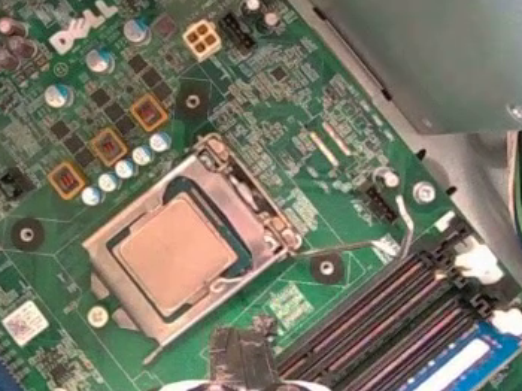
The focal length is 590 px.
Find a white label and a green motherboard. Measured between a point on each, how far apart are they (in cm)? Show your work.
White label: at (27, 323), depth ≈ 20.7 cm
Green motherboard: at (149, 44), depth ≈ 21.3 cm
Difference in the image plane ≈ 10.7 cm
Depth difference = 21.3 − 20.7 = 0.6 cm
Total distance = √(difference in the image plane² + depth difference²) = √(10.7² + 0.6²) = 10.7 cm
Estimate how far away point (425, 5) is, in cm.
14.7
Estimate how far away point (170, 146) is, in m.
0.21
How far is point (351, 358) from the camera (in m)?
0.20
